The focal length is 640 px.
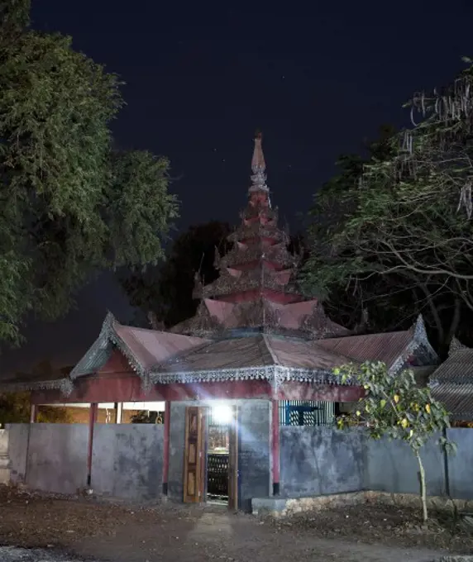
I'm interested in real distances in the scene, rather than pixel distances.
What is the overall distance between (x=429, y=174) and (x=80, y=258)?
918 centimetres

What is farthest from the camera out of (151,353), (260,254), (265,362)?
(260,254)

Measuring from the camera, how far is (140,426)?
15.9m

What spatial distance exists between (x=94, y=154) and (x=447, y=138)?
24.2ft

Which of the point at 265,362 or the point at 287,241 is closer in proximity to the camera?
the point at 265,362

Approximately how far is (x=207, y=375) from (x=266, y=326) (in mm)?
4603

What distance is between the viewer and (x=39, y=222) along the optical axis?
53.9ft

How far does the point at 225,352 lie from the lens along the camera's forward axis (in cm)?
1596

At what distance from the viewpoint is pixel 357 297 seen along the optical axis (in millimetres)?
27516

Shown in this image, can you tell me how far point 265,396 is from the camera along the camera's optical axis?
13844 millimetres

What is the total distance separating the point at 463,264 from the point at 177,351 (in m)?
9.55

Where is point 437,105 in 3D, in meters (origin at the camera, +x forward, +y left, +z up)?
(10.80, -3.42, 2.98)

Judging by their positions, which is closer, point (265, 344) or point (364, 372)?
point (364, 372)

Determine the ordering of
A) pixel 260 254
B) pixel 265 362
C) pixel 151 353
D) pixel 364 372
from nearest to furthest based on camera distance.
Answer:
pixel 364 372
pixel 265 362
pixel 151 353
pixel 260 254

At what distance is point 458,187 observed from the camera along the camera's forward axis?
42.9 feet

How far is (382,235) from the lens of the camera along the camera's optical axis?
54.0ft

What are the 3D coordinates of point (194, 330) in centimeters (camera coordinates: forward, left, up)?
(2031, 133, -157)

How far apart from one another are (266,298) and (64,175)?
9.45 metres

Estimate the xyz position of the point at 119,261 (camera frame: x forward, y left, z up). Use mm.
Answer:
(16516, 3038, 504)

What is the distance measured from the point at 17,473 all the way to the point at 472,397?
12973 millimetres

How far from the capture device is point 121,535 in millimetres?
11008

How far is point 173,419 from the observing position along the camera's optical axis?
50.6 ft

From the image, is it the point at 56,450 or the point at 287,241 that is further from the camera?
the point at 287,241
